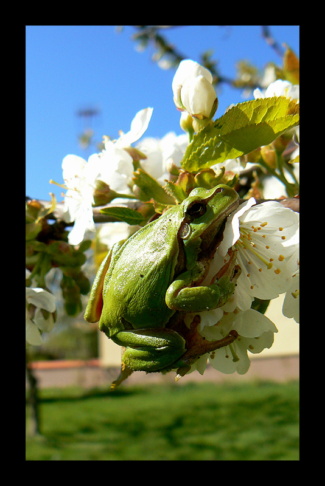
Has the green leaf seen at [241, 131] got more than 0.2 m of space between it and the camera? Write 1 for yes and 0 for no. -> 0
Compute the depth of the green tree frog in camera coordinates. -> 0.129 m.
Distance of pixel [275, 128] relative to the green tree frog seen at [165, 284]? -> 0.040 m.
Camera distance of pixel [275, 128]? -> 0.132 m.
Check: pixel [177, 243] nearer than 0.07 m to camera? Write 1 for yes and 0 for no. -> 0
